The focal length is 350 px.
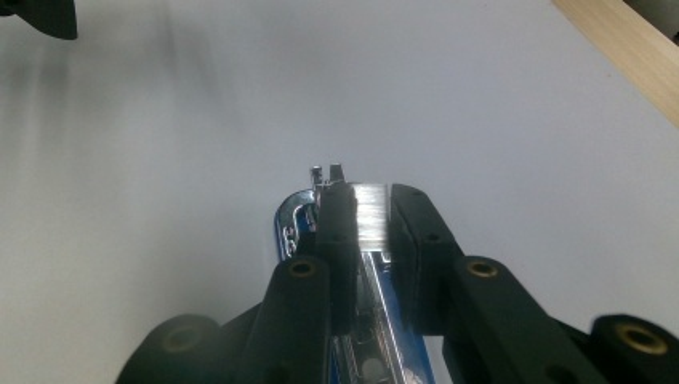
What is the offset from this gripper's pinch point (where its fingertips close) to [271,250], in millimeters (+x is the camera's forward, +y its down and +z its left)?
(66, 24, 43)

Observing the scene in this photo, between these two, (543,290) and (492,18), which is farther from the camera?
(492,18)

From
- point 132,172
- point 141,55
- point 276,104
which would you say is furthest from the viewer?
point 141,55

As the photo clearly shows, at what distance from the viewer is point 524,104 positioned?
0.234m

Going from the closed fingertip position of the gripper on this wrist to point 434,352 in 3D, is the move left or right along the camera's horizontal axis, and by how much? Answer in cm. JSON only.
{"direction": "right", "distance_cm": 3.1}

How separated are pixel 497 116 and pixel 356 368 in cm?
19.7

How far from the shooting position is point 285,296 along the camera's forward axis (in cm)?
6.2

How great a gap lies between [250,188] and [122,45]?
0.172 metres

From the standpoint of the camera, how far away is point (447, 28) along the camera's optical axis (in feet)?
0.915

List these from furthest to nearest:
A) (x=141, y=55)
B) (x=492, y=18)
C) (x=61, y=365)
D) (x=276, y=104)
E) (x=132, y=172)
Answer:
1. (x=492, y=18)
2. (x=141, y=55)
3. (x=276, y=104)
4. (x=132, y=172)
5. (x=61, y=365)

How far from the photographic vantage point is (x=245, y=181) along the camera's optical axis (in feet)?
0.658

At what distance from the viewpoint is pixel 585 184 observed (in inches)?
7.90

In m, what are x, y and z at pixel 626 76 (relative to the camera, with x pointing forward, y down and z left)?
(0.275, -0.092, -0.229)

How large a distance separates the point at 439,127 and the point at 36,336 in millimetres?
237

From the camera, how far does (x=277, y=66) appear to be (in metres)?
0.253

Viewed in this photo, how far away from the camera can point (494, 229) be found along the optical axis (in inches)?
7.31

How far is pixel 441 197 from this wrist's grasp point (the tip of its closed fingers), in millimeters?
97

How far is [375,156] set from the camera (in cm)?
21.1

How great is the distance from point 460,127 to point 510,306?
0.598 ft

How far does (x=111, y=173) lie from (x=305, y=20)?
186 millimetres

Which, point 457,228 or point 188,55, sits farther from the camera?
point 188,55

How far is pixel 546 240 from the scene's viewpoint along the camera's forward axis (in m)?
0.182

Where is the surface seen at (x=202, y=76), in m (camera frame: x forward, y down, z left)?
(0.247, -0.082, 0.097)

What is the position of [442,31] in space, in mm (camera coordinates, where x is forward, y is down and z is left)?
(276, -128, -83)

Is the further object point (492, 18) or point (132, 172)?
point (492, 18)

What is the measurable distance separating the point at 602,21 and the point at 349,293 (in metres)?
0.379

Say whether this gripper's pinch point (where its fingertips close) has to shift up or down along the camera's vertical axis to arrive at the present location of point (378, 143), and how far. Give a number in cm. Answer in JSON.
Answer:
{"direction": "up", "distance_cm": 3.7}
